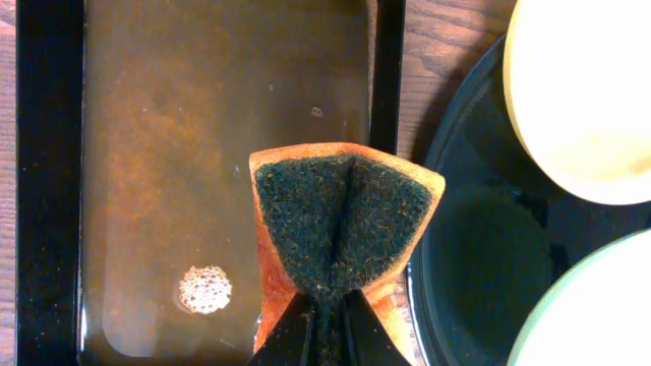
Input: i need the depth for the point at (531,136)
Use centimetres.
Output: 20
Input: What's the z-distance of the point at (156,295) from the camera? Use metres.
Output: 0.20
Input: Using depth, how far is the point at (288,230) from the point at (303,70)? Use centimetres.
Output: 15
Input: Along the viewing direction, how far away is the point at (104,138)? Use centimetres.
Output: 19
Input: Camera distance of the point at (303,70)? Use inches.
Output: 8
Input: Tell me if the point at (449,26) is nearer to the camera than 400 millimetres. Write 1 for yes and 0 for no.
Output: 1
